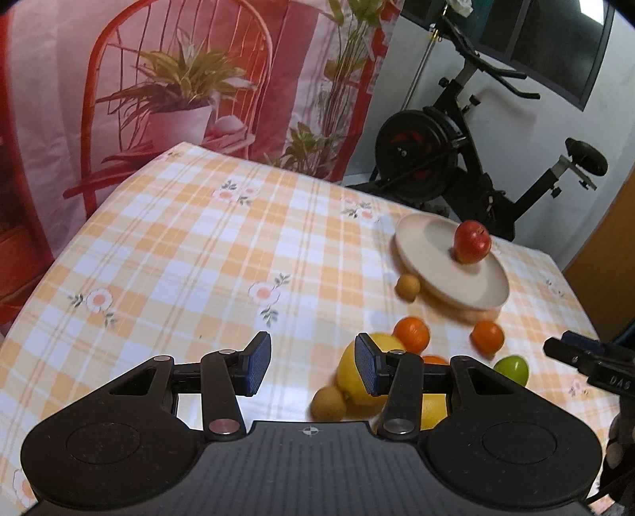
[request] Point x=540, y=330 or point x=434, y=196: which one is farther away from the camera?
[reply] Point x=434, y=196.
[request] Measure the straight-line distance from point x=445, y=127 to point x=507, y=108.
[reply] 41.2cm.
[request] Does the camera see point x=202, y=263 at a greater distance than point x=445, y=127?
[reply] Nope.
